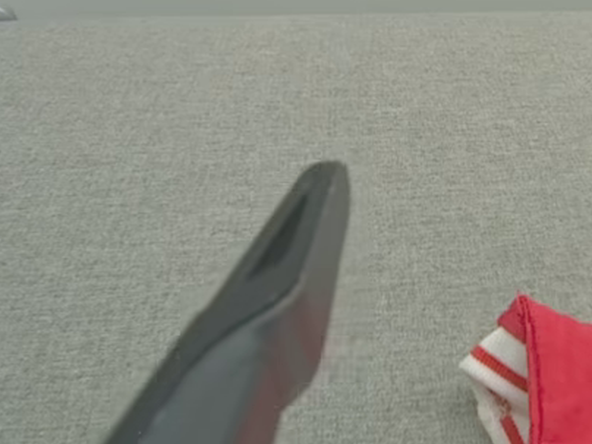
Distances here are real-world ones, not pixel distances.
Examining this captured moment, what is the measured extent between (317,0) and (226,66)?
32.7 centimetres

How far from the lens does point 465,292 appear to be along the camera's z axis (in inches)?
9.55

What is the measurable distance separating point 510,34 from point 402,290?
211 mm

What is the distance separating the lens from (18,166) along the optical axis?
0.323 m

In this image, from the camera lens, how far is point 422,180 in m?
0.287

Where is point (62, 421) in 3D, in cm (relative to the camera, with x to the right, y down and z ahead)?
(-6.5, 5.6, 23.1)

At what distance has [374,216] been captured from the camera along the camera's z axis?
27.5 centimetres

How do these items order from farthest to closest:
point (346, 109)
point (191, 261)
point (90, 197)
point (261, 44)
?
point (261, 44) > point (346, 109) > point (90, 197) > point (191, 261)

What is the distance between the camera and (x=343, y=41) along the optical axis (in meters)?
0.390

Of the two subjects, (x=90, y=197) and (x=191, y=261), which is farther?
(x=90, y=197)

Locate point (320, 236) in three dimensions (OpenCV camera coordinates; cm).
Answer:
(0.3, 0.2, 9.3)

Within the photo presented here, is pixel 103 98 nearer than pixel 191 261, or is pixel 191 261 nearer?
pixel 191 261

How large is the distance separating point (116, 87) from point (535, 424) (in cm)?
26.2

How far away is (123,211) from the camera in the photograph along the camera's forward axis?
0.293 metres

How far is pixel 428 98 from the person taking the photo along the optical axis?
333 mm

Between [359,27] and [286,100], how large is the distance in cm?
9.7

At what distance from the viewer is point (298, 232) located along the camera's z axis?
94 millimetres

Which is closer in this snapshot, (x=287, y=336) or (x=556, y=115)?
(x=287, y=336)

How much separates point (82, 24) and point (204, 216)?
0.697 ft

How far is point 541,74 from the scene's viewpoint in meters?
0.343

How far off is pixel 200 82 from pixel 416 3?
36.0cm

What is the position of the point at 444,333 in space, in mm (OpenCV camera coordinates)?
(48, 36, 232)

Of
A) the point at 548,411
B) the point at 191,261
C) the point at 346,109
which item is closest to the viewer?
the point at 548,411
